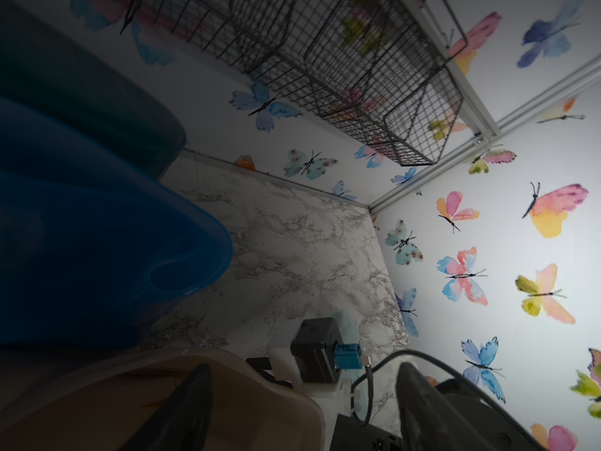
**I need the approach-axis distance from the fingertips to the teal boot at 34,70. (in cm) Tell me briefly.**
About 8.8 cm, forward only.

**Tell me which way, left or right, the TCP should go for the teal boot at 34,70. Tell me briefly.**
From what I can see, left.

